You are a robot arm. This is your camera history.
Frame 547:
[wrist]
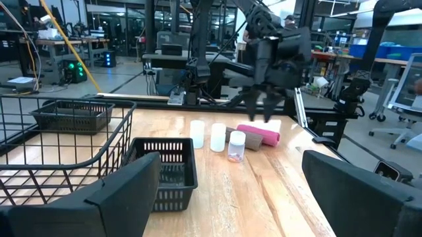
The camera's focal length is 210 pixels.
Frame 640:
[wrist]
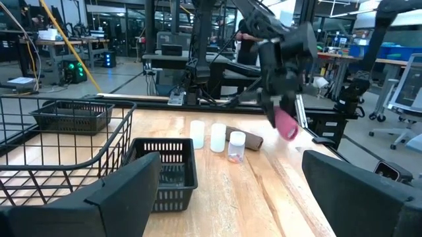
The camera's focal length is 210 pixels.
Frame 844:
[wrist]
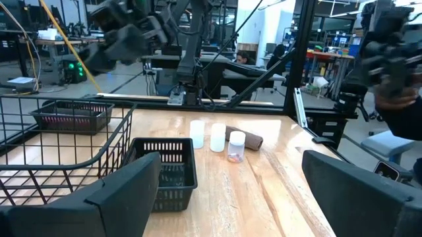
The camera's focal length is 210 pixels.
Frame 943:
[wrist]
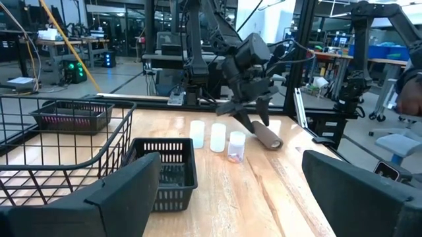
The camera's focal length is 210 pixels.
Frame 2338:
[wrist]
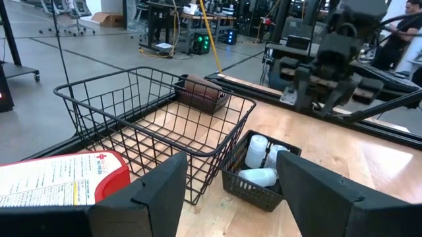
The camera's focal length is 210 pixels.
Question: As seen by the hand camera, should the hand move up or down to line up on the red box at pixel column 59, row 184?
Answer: down

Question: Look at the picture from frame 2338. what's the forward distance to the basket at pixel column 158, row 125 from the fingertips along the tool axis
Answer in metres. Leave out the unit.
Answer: 0.389

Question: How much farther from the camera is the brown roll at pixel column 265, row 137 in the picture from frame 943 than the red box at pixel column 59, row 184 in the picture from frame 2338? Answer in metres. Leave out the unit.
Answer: 0.312

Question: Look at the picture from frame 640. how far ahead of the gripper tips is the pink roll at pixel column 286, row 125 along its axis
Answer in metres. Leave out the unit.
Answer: 0.373

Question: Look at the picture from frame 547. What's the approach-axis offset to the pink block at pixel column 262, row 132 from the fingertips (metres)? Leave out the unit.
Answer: 0.398

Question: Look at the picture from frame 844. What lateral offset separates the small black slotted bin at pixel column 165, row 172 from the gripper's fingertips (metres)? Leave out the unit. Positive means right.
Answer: -0.100

